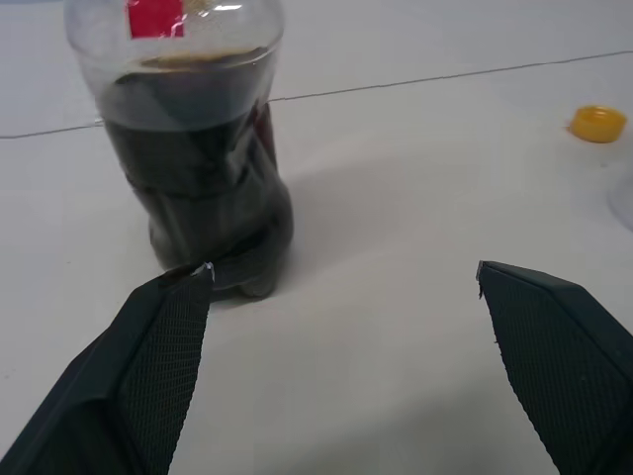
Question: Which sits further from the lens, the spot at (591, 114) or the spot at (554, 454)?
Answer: The spot at (591, 114)

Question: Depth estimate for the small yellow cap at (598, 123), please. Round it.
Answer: About 28 cm

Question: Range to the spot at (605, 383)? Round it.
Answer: About 6 cm

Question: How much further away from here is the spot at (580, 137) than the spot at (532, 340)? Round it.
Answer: About 21 cm

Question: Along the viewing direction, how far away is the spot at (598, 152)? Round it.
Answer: About 28 cm

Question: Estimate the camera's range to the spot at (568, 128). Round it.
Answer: About 30 cm

